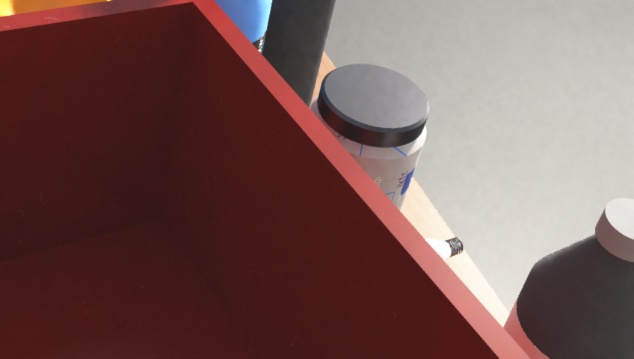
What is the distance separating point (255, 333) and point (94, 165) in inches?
5.43

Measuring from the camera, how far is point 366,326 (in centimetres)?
49.7

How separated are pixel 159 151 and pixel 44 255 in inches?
3.75

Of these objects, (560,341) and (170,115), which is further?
(170,115)

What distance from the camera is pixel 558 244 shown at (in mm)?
2017

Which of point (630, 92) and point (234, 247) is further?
point (630, 92)

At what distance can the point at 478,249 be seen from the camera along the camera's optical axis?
1.96m

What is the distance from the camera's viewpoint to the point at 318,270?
20.64 inches

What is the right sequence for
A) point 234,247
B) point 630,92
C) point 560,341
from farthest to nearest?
point 630,92 > point 234,247 > point 560,341

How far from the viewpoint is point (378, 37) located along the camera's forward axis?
246.0 centimetres

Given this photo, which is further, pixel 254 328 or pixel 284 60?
pixel 284 60

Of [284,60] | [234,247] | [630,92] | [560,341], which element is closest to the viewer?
[560,341]

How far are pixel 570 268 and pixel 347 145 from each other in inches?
6.52

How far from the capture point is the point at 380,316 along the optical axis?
48.5 cm

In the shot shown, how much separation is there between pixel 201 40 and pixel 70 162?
0.11 m

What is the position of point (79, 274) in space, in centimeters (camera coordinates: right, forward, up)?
(-14.5, 62.9, -5.8)

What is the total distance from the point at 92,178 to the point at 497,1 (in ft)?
7.30

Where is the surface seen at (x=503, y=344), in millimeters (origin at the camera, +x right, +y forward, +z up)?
(77, 424, -68)

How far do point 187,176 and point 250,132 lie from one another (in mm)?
95

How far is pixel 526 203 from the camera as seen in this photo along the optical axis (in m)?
2.10

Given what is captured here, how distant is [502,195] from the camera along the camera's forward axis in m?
2.10

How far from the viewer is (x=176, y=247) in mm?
662

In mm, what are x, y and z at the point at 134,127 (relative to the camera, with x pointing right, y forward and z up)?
(-108, 612, 31)
